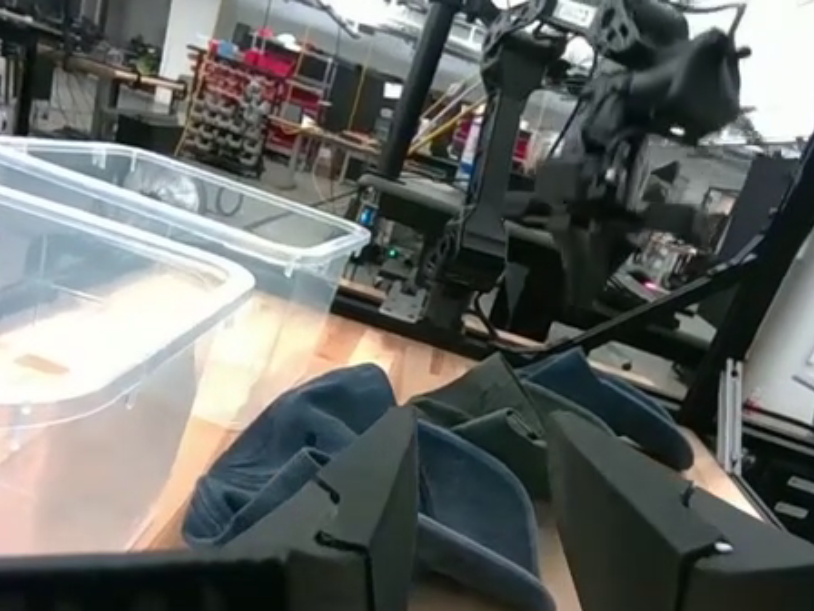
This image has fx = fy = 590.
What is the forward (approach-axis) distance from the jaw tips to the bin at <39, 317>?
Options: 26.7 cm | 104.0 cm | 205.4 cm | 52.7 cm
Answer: 26.7 cm
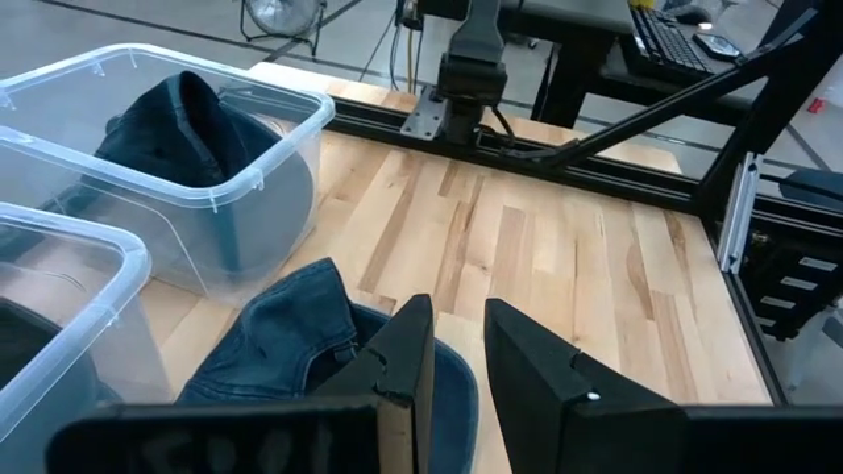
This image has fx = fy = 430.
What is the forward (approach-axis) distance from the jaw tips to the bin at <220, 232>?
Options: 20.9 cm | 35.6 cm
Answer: 20.9 cm
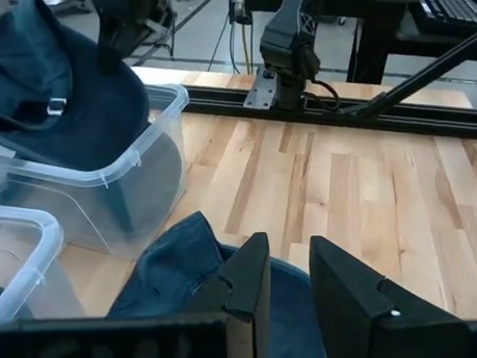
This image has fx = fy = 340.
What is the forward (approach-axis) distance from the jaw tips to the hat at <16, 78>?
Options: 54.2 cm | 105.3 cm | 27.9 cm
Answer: 27.9 cm
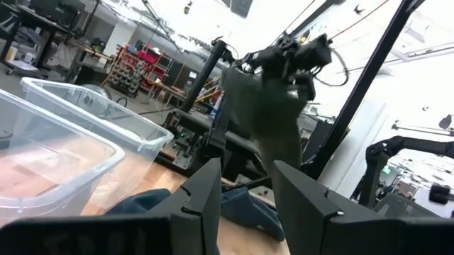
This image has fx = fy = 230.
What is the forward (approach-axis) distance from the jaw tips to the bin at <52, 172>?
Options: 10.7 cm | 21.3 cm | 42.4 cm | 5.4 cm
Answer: 21.3 cm
